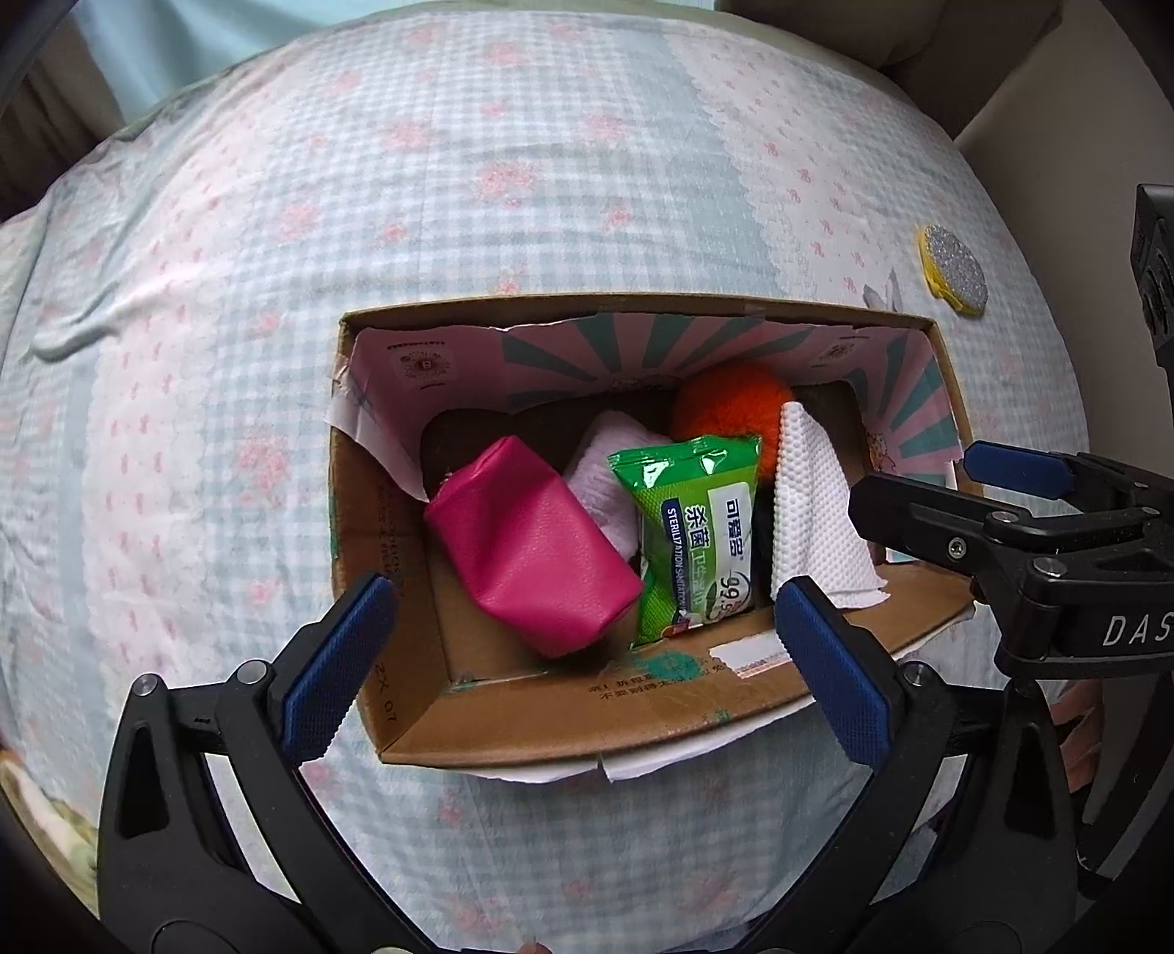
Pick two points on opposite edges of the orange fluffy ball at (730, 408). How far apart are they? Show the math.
Actual size ≈ 5.7 cm
Edges: (682, 386), (779, 432)
Apparent size = sqrt((779 - 682)^2 + (432 - 386)^2) = 107 px
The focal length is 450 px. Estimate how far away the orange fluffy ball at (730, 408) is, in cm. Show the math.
Distance from the camera = focal length * actual size / apparent size = 450 * 5.7 / 107 = 24.0 cm
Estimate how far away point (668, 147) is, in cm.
32.8
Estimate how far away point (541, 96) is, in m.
0.326
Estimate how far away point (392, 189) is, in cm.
28.6
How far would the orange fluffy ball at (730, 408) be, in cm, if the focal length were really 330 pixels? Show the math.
Distance from the camera = focal length * actual size / apparent size = 330 * 5.7 / 107 = 17.6 cm
